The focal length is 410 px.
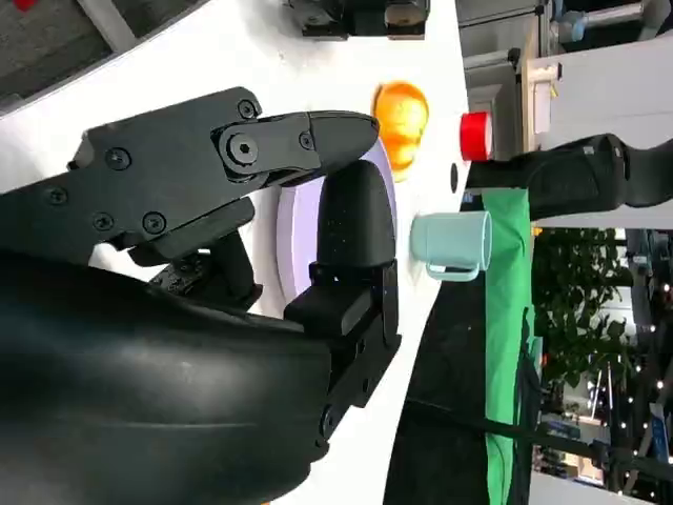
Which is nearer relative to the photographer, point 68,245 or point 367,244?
point 68,245

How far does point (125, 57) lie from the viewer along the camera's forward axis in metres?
0.183

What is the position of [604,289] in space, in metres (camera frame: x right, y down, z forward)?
(2.658, 0.337, 4.068)

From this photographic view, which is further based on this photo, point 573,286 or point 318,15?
point 573,286

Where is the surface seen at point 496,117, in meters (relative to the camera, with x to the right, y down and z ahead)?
(0.779, -0.678, 2.001)

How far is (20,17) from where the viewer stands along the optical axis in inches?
34.22

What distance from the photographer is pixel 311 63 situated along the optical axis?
324 mm

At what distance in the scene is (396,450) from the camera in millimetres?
828

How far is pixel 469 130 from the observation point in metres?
0.787

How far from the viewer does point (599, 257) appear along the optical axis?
13.483 feet

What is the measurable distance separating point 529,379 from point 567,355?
317.7cm

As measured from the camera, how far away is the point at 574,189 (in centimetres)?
136.0

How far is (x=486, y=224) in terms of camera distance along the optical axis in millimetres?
558

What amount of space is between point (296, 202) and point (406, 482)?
713mm

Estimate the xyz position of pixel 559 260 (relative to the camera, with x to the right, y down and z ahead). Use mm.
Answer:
(2201, 43, 4050)

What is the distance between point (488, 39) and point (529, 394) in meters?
1.722

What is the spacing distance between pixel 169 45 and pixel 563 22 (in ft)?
8.221

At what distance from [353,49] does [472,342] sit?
28.20 inches

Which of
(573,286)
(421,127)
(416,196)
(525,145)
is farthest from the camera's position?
(573,286)

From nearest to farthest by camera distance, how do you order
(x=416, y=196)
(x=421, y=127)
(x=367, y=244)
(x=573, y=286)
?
(x=367, y=244)
(x=421, y=127)
(x=416, y=196)
(x=573, y=286)

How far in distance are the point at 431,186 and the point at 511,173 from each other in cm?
95.9

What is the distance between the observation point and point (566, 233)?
158.99 inches

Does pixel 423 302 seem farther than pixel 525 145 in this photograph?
No
